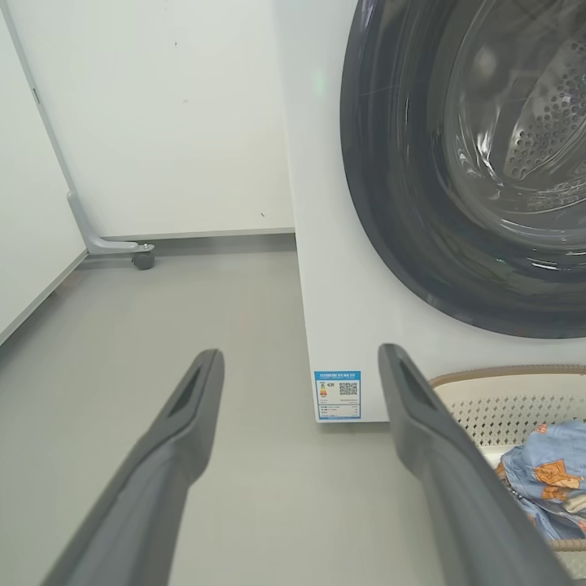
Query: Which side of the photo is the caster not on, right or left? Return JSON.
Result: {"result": "right"}
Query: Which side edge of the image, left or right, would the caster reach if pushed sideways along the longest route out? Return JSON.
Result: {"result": "right"}
